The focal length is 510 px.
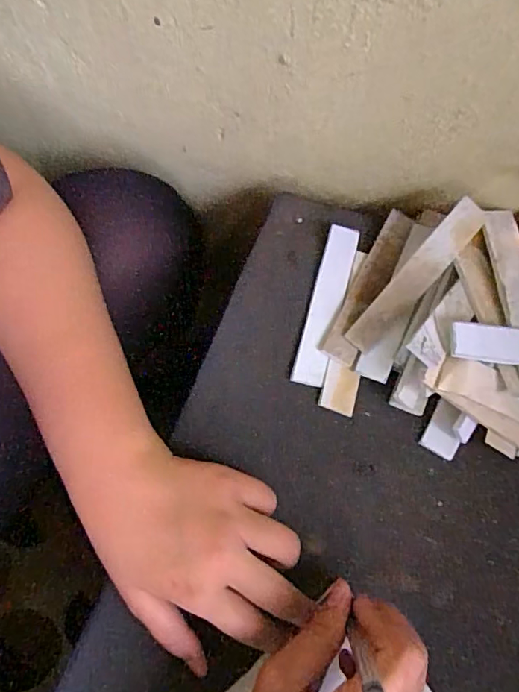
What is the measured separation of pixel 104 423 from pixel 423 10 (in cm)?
24.3

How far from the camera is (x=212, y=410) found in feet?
1.02

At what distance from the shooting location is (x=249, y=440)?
0.31 m

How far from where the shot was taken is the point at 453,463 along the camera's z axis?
31.9 cm

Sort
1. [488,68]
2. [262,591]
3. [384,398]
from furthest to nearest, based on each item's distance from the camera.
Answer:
[384,398]
[262,591]
[488,68]

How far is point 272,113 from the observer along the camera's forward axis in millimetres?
316

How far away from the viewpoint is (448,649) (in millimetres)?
298

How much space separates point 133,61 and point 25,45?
8.4 centimetres

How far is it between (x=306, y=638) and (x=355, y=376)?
15.1 centimetres

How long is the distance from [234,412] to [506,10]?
0.23 metres

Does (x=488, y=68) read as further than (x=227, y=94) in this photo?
No

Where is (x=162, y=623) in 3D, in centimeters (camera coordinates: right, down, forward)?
(-5.4, 15.2, 27.2)

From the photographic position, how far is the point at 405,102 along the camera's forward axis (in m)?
0.27

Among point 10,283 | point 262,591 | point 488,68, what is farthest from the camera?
point 10,283

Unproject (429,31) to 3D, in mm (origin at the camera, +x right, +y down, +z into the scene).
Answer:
(73, -136, 230)

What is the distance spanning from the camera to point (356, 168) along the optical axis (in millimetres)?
335

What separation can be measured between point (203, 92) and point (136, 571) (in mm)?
282

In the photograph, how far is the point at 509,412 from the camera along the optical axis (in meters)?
0.30

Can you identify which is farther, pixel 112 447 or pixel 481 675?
pixel 481 675

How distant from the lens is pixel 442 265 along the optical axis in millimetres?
307

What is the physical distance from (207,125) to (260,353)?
0.523 ft

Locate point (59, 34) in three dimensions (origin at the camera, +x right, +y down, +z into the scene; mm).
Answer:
(-125, -193, 318)

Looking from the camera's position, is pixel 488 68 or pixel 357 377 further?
pixel 357 377
